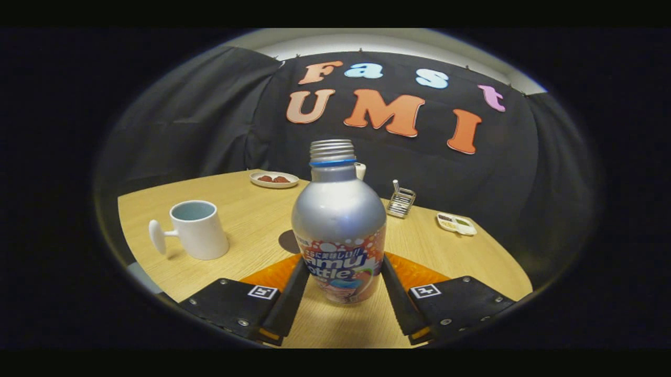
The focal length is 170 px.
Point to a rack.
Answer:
(401,202)

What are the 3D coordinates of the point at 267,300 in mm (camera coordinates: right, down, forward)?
(-37, 64, 62)

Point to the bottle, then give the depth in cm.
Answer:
(339, 225), 9.5 cm

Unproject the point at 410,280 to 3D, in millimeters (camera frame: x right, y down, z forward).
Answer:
(47, 68, 90)

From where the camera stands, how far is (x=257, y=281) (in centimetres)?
8.6

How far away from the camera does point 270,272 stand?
0.101 metres

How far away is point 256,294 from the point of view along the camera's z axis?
0.066m

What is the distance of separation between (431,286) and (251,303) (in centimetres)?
9.7

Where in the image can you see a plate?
[273, 179]

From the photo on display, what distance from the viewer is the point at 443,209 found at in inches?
30.78

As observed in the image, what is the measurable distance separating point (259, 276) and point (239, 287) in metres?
0.026

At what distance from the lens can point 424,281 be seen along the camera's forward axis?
8.5 cm

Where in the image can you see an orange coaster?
(419, 272)

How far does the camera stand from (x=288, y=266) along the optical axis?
116mm

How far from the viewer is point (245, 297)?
60 millimetres

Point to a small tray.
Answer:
(457, 224)

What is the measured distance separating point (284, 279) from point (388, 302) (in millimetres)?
187

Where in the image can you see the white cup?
(196, 229)

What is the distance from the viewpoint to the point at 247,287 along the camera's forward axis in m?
0.070
